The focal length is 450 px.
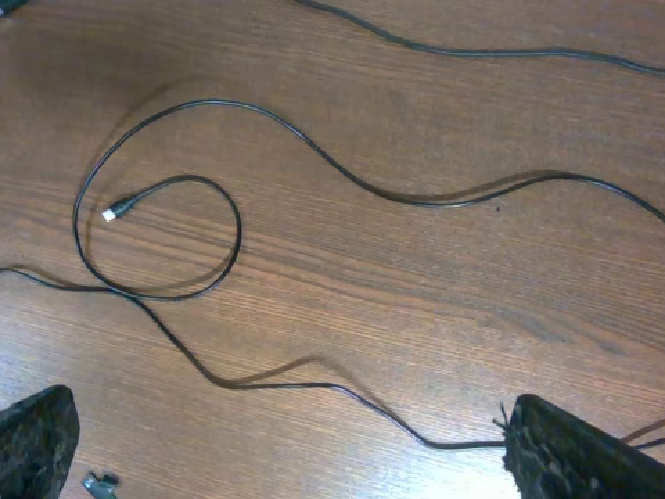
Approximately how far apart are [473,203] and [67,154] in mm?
329

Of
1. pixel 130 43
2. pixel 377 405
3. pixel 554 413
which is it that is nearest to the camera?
pixel 554 413

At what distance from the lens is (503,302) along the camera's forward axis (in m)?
0.348

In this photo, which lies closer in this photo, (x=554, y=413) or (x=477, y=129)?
(x=554, y=413)

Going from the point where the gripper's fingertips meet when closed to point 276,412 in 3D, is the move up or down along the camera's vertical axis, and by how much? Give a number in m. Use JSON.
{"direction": "down", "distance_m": 0.089}

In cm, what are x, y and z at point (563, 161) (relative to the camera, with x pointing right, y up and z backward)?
(17.6, 6.8, -35.8)

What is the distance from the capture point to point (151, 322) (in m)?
0.343

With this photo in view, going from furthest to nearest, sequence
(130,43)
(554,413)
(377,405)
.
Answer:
(130,43) → (377,405) → (554,413)

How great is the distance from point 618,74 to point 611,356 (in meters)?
0.217

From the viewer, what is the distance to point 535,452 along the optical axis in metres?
0.088

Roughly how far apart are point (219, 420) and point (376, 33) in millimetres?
329

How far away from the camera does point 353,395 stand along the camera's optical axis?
340 mm

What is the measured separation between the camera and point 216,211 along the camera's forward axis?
0.351m

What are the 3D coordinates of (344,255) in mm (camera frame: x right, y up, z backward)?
(8, -5, -349)

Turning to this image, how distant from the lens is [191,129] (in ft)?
1.169

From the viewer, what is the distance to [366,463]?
336mm

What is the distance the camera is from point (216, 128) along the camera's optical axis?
35.7 centimetres

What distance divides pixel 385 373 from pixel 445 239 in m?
0.111

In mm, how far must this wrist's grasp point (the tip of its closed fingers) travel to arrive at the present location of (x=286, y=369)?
255

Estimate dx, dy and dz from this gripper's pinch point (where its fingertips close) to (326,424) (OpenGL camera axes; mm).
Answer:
(3, -97, -244)

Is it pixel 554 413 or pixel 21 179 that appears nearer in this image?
pixel 554 413

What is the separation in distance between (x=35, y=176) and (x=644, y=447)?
51.2 centimetres

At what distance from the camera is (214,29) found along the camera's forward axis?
1.195ft

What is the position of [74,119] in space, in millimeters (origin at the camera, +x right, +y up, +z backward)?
(-215, 108, -356)

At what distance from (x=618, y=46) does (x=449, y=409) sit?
0.310m

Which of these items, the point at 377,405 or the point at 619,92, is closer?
the point at 377,405

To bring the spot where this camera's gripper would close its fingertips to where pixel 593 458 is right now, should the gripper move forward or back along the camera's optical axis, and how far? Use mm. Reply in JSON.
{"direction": "back", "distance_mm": 22}
